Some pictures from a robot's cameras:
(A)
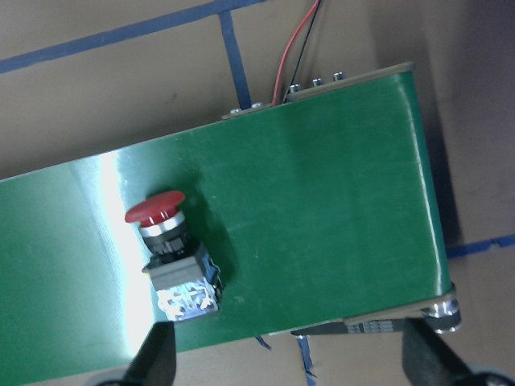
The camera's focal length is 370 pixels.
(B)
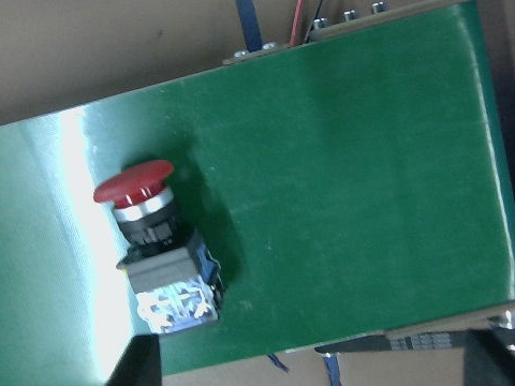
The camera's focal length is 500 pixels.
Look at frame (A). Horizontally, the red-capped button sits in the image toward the left.
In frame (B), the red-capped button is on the left.
